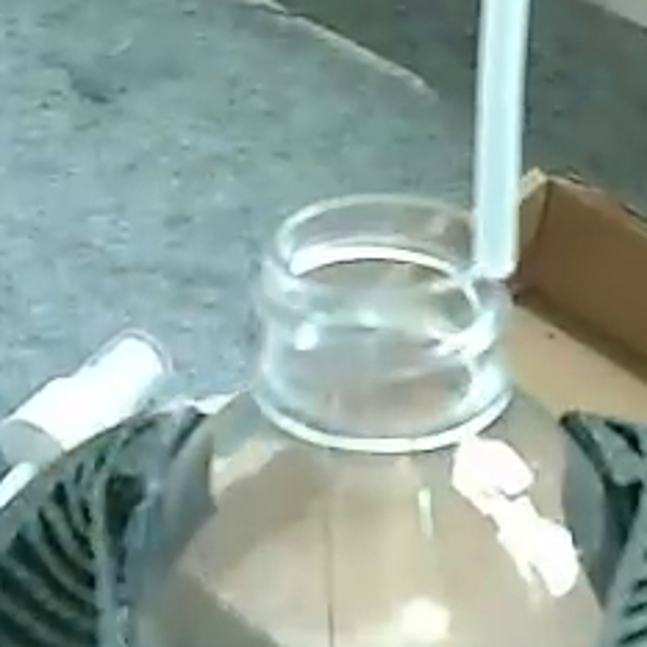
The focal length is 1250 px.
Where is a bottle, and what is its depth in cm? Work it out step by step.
Position in the image: (373, 540)
Edges: (145, 528), (603, 528)
Span in the image = 603 - 145 = 458 px
Physical span ≈ 3.9 cm
Distance from the camera = focal length * physical span / span in the image = 1250 * 3.9 / 458 = 10.6 cm
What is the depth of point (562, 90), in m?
0.454
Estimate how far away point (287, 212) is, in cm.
37.8
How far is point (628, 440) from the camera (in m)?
0.115
